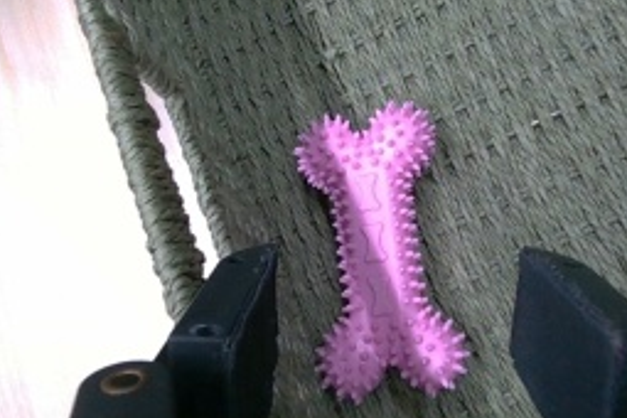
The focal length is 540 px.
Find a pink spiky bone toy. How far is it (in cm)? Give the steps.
Pixel: (365, 165)
Endpoints: (367, 131), (393, 366)
Apparent size = √((393 - 367)² + (366 - 131)²) = 236 px
Real size ≈ 9.3 cm
Distance = focal length × real size / apparent size = 540 × 9.3 / 236 = 21.3 cm
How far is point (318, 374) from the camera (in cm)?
21.7
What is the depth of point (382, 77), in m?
0.251
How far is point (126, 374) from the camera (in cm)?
6.9
